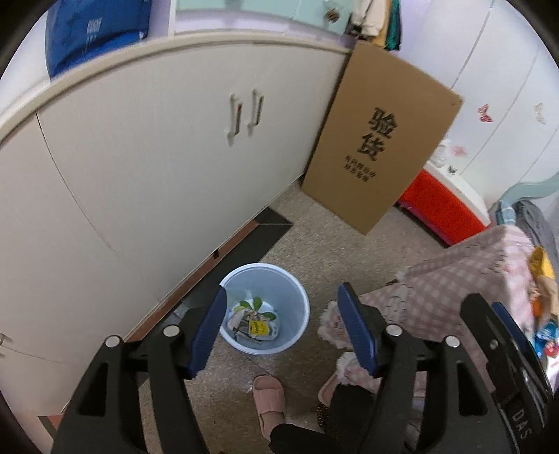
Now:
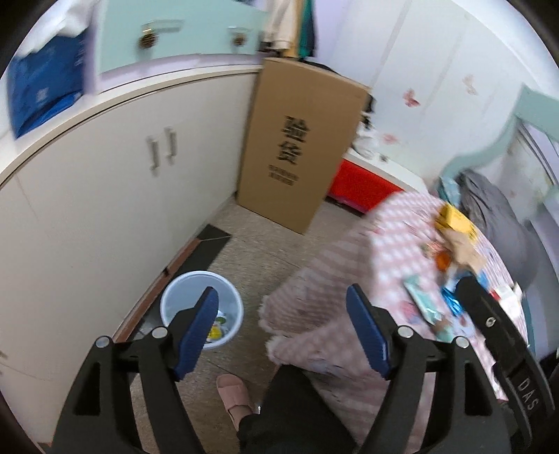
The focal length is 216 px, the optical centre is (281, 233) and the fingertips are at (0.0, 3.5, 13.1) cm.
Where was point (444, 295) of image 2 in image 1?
[534, 341]
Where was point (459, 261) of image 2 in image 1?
[552, 310]
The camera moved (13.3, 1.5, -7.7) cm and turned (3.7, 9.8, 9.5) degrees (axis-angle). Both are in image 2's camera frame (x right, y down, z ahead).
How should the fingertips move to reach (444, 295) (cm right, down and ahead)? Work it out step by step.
Same point in image 1: (534, 341)
Lens distortion: too large to triangulate
Depth ≈ 22.3 cm
Right of the camera ≈ 22.3 cm
Down from the camera ≈ 8.6 cm
Offset = (right, down, depth) - fingertips = (22.3, 8.6, 22.3) - (0.0, 3.5, 13.1) = (22.3, 5.1, 9.2) cm
Between the fingers? no
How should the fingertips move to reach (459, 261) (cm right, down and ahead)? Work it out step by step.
Same point in image 1: (552, 310)
Lens distortion: too large to triangulate
Depth ≈ 21.7 cm
Right of the camera ≈ 24.4 cm
Down from the camera ≈ 3.8 cm
Offset = (right, down, depth) - fingertips = (24.4, 3.8, 21.7) - (0.0, 3.5, 13.1) = (24.4, 0.3, 8.6) cm
Between the fingers? no
